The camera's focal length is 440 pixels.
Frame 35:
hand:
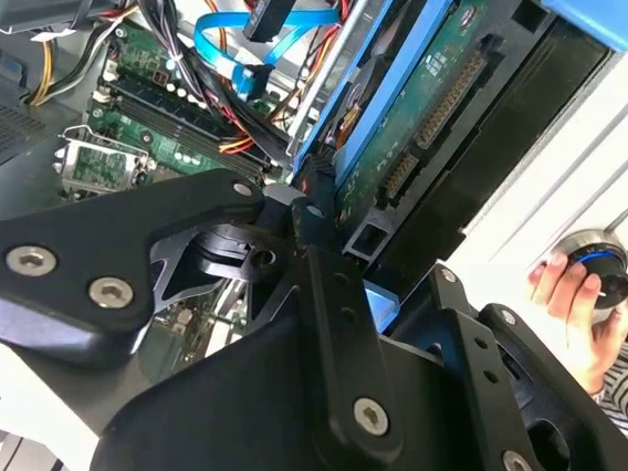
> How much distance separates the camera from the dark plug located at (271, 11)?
around 6.9in
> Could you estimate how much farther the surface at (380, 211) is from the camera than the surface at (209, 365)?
around 1.9in
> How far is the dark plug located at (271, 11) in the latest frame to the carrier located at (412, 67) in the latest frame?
around 3.2in
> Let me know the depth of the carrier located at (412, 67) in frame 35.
around 4.9in
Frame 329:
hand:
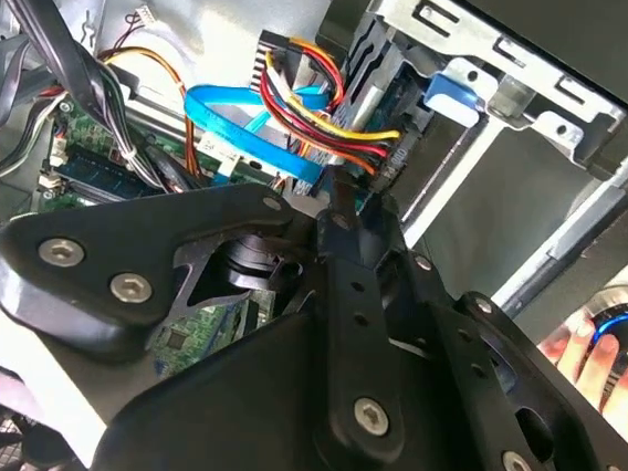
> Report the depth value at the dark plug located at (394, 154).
around 5.6in
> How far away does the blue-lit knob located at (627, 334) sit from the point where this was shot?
around 14.1in
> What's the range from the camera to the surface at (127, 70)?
around 11.1in
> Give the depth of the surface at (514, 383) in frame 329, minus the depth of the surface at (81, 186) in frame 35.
-11.4in
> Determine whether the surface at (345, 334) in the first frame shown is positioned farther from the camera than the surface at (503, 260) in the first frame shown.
no
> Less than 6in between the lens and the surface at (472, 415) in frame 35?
yes
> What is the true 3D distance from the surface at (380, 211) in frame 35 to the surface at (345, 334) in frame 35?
around 1.9in
